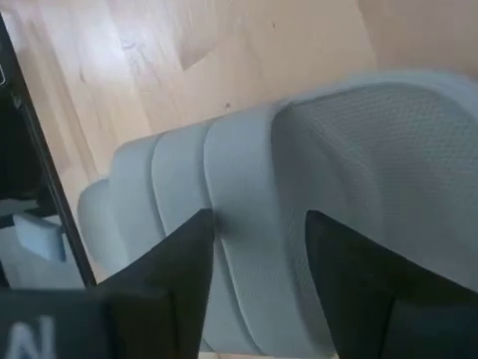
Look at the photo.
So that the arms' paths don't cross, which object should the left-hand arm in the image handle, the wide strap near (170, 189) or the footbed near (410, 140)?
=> the wide strap
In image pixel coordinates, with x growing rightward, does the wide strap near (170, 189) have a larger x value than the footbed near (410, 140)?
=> no
